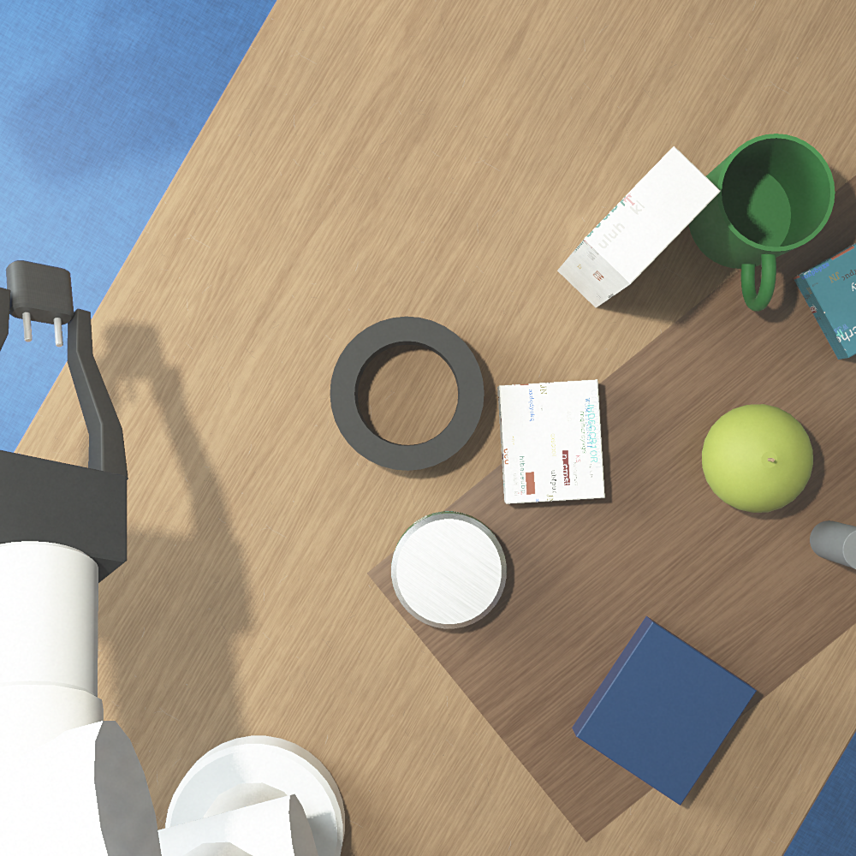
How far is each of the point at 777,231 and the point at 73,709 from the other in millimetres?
642

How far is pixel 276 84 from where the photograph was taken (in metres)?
1.063

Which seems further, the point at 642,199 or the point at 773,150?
the point at 773,150

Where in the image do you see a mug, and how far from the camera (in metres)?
[763,209], 1.059 metres

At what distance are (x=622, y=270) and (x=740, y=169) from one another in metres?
0.234

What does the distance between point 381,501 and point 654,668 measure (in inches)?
9.36

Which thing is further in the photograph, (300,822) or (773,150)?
(773,150)

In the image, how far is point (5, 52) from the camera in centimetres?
188.8

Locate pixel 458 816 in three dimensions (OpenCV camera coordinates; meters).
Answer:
(0.023, 0.294, 1.065)

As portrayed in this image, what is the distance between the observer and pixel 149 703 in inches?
41.91

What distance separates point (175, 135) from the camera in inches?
74.35

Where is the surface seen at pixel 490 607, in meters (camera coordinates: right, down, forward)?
(0.046, 0.132, 1.031)

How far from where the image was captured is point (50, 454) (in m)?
1.064

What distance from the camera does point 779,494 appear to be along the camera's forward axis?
99.8 cm

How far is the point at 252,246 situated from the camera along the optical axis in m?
1.063

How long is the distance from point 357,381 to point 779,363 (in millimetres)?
320

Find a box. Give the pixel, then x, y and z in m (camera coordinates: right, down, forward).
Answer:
(639, 228), at (0.132, -0.125, 0.879)

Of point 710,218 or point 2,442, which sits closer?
point 710,218

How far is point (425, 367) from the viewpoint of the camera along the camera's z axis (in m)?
1.064
